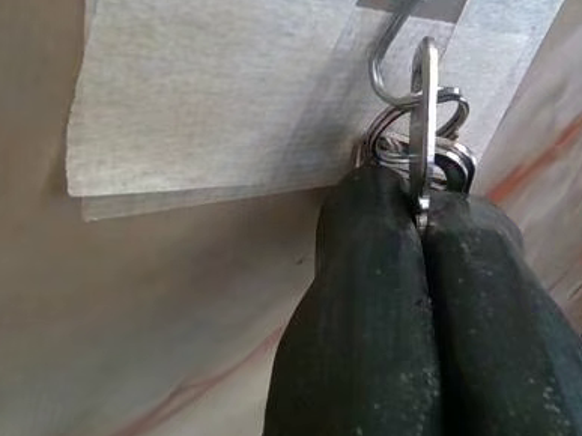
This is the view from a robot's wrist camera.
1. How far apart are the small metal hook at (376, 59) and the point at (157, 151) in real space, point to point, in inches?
1.4 inches
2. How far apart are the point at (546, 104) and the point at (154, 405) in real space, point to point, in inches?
4.3 inches
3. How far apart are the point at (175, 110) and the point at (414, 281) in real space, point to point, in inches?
1.4 inches
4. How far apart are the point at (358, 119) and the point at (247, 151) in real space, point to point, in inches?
0.8 inches
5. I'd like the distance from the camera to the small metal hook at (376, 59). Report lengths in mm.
89 millimetres
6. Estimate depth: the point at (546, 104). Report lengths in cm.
14.2 centimetres
